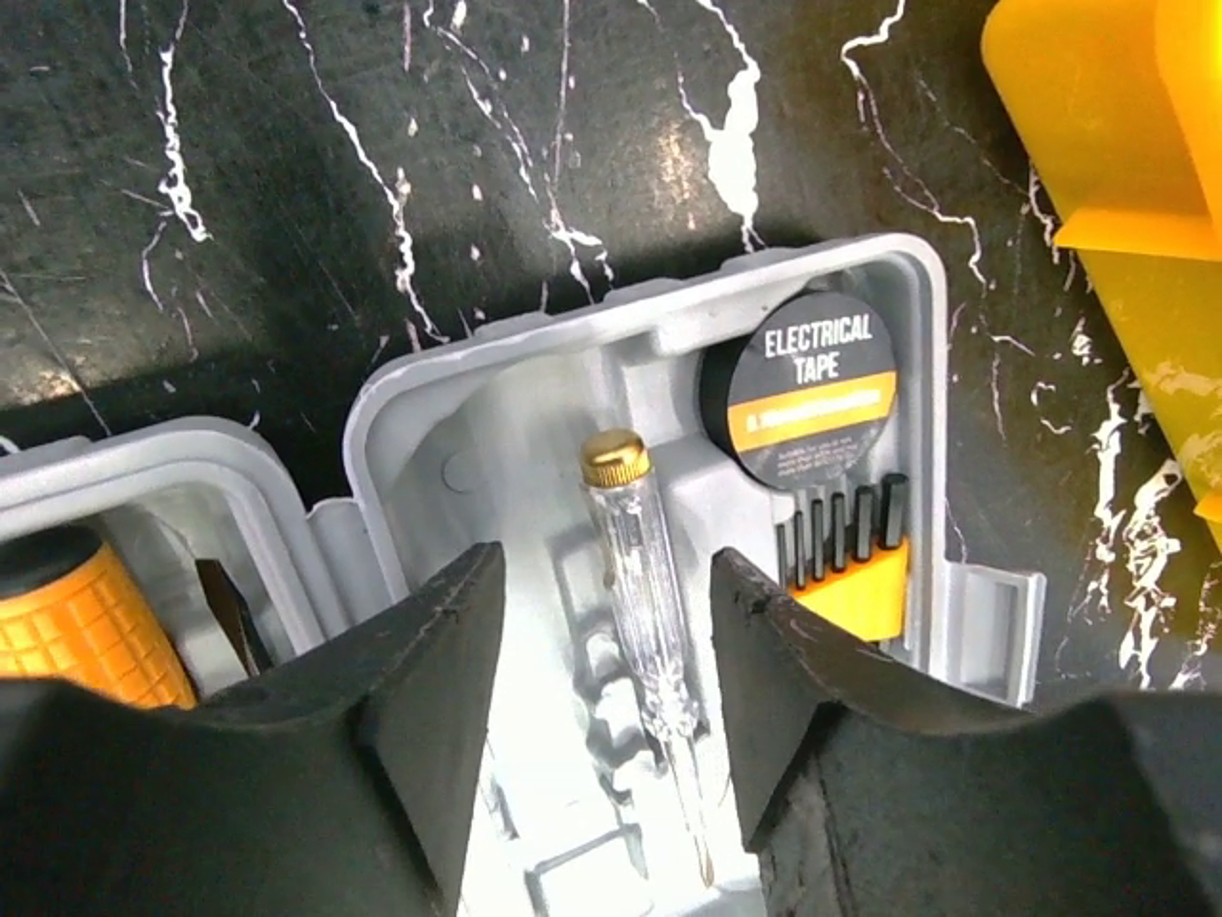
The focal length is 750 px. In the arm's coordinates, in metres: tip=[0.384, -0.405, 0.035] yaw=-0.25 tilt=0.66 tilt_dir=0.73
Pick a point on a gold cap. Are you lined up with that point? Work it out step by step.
Gold cap: pixel (613, 453)
Spot straight below the gripper: (598, 556)
Offset right in the picture ≈ 0.001 m
Offset up in the picture ≈ 0.023 m
Picture right, in the arm's axes = (cos(yaw), sin(yaw)) = (cos(-0.25), sin(-0.25)) = (0.969, -0.247)
Picture up, in the arm's axes = (-sin(yaw), cos(yaw)) = (0.247, 0.969)
Move = offset right · picture right + offset up · picture up = 0.001 · (0.969, -0.247) + 0.023 · (0.247, 0.969) = (0.007, 0.022) m
New position = tip + move = (0.384, -0.405) + (0.007, 0.022) = (0.391, -0.383) m
Distance to move = √(0.007² + 0.022²) = 0.023 m
Lined up (within 0.02 m)? 0.023 ≥ 0.02, so no
